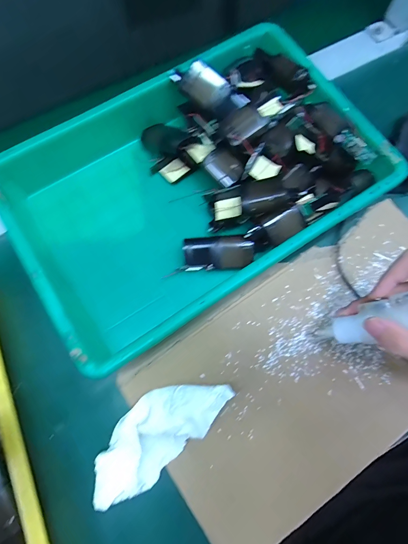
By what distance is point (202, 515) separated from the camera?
0.921 feet

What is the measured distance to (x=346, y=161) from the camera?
1.040 ft

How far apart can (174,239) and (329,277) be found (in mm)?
179

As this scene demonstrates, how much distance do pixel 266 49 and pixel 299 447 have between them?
436 mm

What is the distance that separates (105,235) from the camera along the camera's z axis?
13.83 inches

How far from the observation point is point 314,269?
0.339m

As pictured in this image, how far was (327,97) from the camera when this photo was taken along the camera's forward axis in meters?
0.331

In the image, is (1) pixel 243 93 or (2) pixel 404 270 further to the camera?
(1) pixel 243 93

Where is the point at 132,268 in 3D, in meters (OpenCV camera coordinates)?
(-0.081, -0.004, 0.342)

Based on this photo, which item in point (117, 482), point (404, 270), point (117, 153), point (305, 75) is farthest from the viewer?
point (117, 153)

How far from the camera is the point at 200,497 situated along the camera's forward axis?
0.284 metres

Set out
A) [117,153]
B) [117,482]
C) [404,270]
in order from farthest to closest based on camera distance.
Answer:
[117,153], [117,482], [404,270]

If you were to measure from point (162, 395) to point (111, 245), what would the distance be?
172 mm

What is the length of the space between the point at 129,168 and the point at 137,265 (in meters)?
0.122

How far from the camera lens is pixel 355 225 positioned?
1.168 ft

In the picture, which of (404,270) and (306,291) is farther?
(306,291)

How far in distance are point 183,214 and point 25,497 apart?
11.88 inches

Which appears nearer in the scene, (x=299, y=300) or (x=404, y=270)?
(x=404, y=270)

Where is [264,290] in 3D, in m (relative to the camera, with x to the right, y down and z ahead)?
(0.067, 0.020, 0.334)

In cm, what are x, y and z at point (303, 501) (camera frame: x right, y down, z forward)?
(9.1, 21.0, 27.8)

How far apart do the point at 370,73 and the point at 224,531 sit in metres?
0.607

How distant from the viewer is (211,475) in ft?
0.946

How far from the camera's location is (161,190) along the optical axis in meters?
0.363
